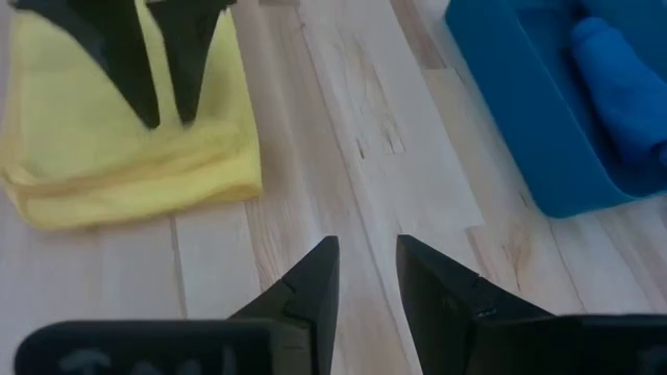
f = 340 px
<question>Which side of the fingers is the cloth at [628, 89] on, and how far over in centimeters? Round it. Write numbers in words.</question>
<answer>Twenty-five centimetres to the right</answer>
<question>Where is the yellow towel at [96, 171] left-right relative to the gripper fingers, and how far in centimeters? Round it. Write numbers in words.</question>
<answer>Fifteen centimetres to the left</answer>
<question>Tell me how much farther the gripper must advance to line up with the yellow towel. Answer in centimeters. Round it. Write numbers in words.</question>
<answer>Nine centimetres</answer>
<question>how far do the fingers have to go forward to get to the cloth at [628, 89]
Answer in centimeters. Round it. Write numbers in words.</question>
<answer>Twenty-one centimetres</answer>
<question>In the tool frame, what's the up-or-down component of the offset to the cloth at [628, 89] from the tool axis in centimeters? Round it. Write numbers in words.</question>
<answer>Three centimetres up</answer>
